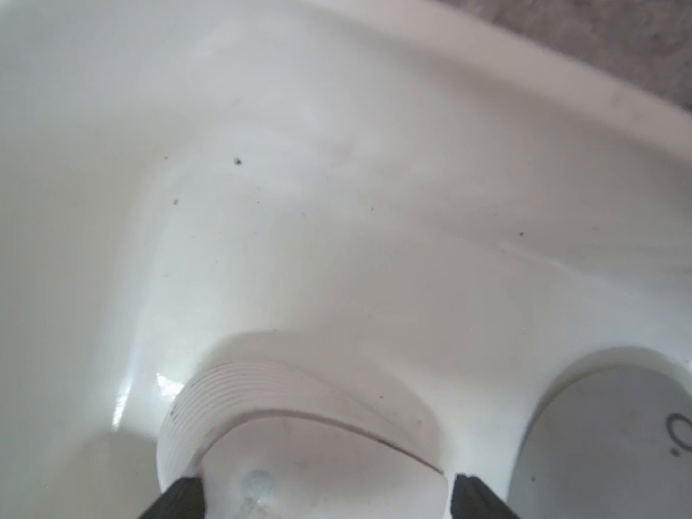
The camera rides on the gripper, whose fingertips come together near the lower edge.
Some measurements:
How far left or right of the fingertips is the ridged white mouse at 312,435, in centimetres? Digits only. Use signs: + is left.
0.6
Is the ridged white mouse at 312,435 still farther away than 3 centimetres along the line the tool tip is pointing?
no
